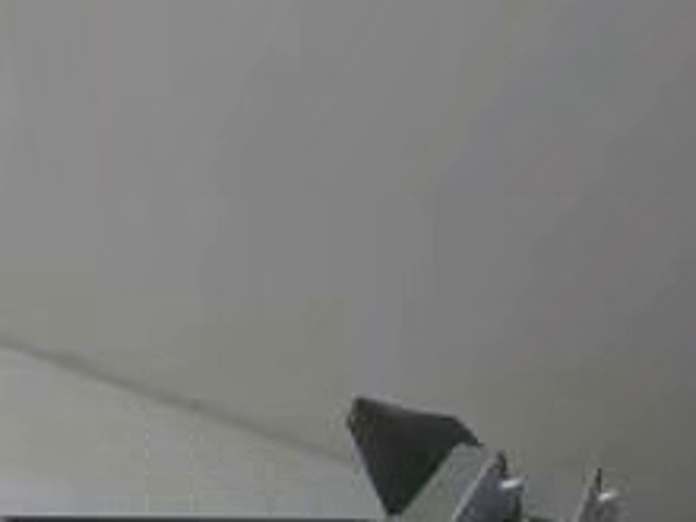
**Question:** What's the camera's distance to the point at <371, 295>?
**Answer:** approximately 57.0cm

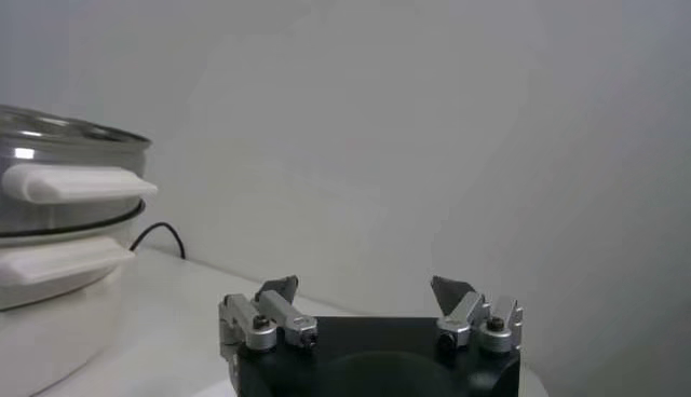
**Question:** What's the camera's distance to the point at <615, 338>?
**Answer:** approximately 50.0cm

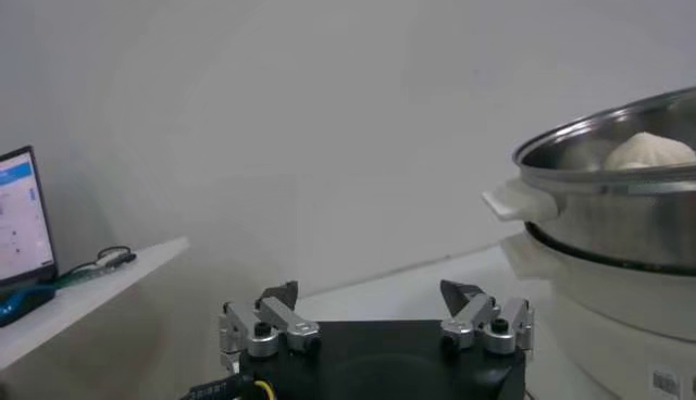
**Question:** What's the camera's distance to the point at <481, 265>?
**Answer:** approximately 62.8cm

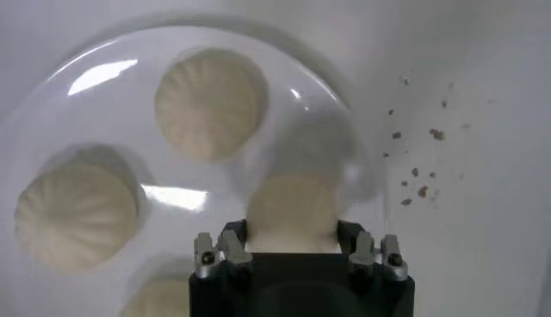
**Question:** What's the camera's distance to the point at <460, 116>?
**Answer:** approximately 29.0cm

